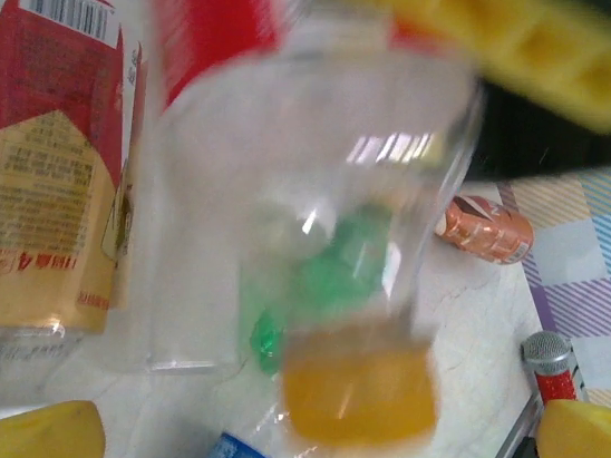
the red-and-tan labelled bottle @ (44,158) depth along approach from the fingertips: 8.9 centimeters
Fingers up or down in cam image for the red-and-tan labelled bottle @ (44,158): up
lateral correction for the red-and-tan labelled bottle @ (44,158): 9.9 centimeters to the left
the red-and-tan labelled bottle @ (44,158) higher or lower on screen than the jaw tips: higher
